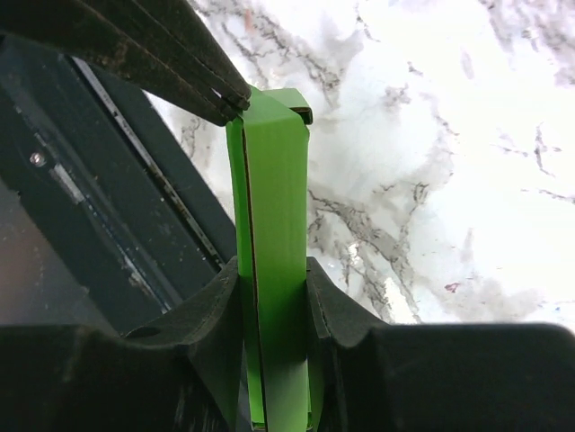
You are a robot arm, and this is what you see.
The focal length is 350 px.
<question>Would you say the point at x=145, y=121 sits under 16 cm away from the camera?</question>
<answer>no</answer>
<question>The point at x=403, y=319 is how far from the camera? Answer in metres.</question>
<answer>roughly 0.250 m</answer>
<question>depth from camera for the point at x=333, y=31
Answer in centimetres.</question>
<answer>roughly 21.3 cm</answer>
